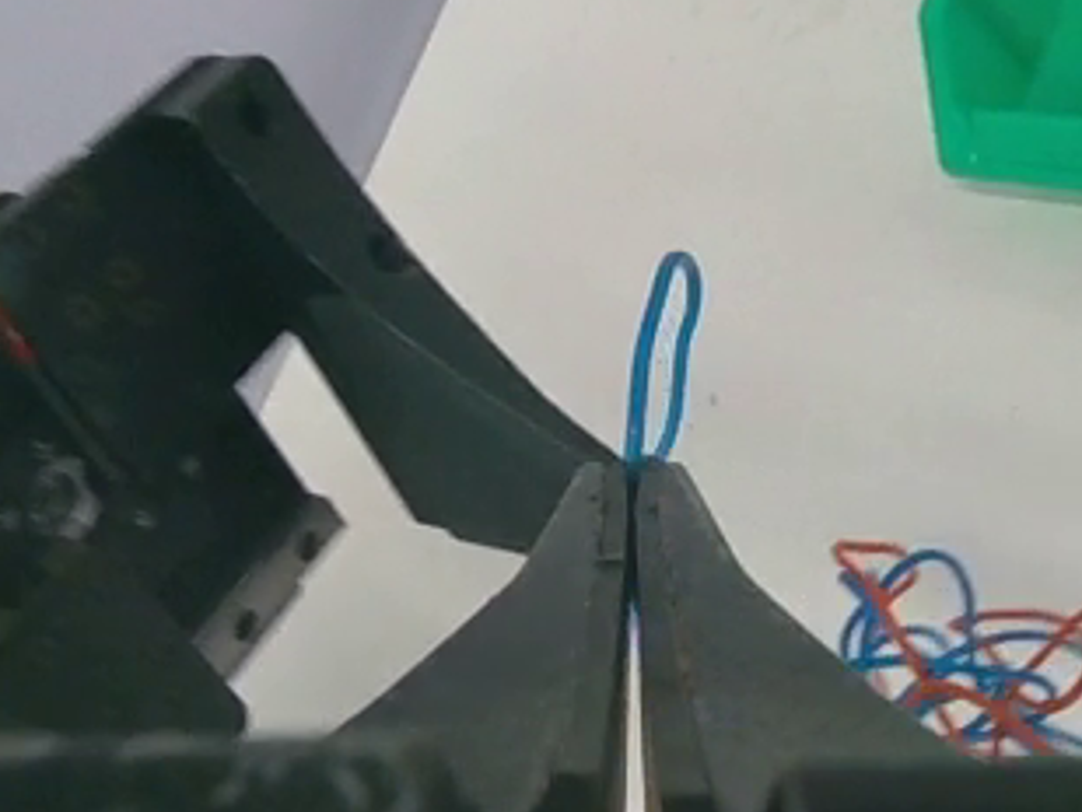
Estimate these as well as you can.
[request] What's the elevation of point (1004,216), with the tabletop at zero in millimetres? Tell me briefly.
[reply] Its height is 0 millimetres.
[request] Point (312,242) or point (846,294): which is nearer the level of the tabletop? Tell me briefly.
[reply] Point (846,294) is lower.
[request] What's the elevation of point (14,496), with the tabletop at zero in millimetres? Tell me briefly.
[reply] Its height is 352 millimetres.
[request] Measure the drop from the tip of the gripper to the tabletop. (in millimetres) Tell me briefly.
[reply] The tips are 349 millimetres up.
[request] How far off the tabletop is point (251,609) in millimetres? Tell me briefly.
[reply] It's 301 millimetres up.
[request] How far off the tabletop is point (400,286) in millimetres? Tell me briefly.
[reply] Its height is 314 millimetres.
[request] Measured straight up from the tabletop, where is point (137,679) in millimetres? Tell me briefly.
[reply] It's 327 millimetres up.
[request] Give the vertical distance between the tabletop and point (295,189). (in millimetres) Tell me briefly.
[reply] Its height is 333 millimetres.
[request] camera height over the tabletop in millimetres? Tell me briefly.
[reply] It's 465 millimetres up.
